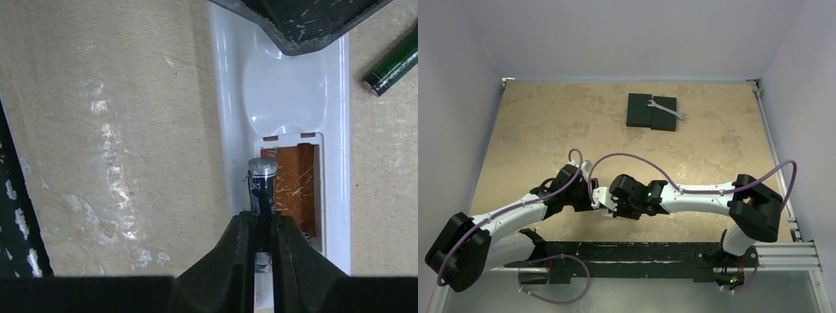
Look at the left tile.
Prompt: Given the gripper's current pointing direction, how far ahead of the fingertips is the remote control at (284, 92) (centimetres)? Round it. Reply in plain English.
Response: The forward distance from the fingertips along the gripper's axis to the remote control at (284, 92) is 3 cm.

